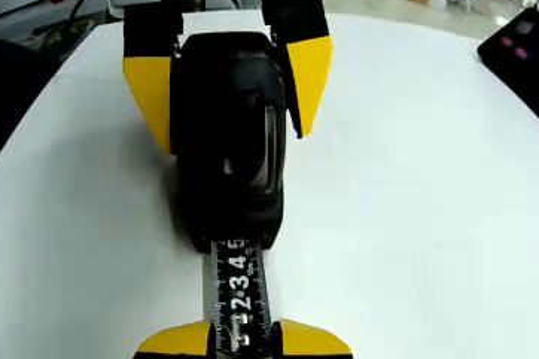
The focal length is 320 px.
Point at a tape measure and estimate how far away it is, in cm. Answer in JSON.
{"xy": [238, 315], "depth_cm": 11.8}
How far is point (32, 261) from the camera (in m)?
0.148
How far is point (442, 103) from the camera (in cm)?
25.6
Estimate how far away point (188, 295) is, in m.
0.140
